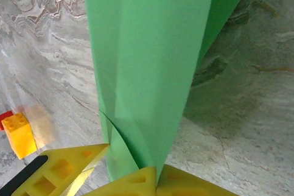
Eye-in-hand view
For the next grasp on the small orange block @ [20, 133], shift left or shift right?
Left.
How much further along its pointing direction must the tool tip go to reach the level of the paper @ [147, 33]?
About 0.030 m.
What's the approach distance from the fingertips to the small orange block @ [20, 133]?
About 0.250 m.
